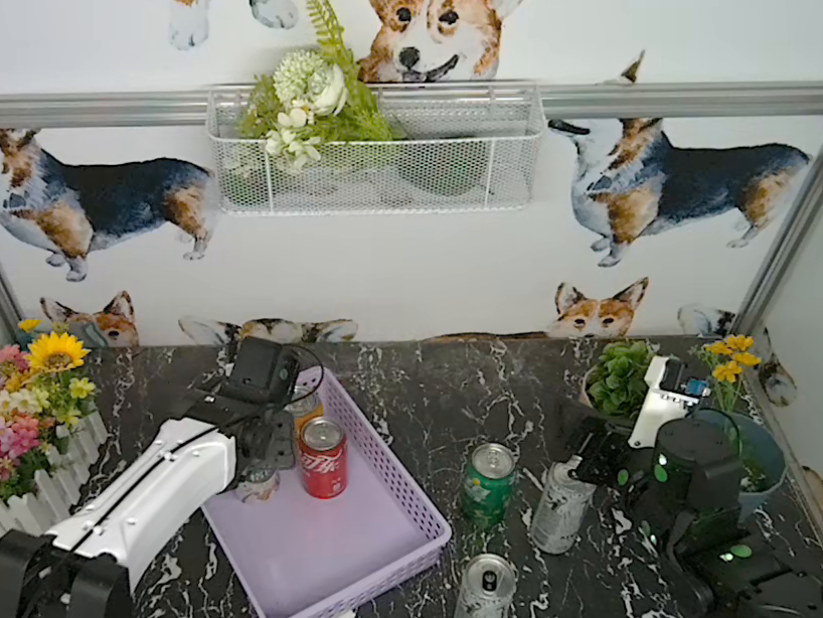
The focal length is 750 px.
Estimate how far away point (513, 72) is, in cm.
94.1
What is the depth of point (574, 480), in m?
0.904
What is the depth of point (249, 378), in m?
0.734
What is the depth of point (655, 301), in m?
1.229
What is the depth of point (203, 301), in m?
1.201
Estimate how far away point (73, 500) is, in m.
1.043
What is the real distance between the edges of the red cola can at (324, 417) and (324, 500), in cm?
12.4
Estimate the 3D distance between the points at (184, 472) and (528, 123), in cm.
64.1
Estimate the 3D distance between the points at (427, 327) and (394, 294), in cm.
8.5
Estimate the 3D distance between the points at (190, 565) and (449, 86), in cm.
70.1
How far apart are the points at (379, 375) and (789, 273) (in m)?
0.642
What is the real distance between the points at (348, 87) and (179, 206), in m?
0.379
